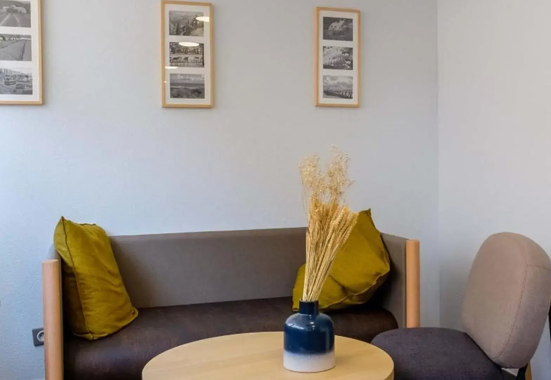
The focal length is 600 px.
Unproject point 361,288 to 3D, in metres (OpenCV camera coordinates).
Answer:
(0.43, 0.50, 3.10)

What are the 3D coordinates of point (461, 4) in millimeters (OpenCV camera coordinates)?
(1116, -1121, 3731)

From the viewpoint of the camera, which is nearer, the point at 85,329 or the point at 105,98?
the point at 85,329

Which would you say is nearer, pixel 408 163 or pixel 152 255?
pixel 152 255

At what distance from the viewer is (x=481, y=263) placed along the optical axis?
2.79 meters

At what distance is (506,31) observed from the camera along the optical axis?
3.35m

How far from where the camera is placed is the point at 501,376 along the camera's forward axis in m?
2.41

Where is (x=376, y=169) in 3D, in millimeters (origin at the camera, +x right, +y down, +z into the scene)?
(631, -130, 3848)

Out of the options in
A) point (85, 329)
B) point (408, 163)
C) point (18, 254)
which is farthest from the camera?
point (408, 163)

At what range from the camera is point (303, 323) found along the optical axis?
6.87ft

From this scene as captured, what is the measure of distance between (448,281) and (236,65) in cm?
188

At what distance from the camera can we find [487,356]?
96.7 inches

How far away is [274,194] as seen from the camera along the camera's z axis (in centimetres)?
364

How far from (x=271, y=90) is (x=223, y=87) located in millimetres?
299

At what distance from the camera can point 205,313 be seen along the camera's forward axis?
10.1 ft

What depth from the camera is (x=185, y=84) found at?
11.2ft

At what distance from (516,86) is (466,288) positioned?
1169 millimetres

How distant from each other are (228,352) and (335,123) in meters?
1.85

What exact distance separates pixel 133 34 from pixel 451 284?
8.02ft

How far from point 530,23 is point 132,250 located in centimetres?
239

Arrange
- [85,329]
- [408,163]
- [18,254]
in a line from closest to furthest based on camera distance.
[85,329] < [18,254] < [408,163]

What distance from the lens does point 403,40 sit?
3.89m
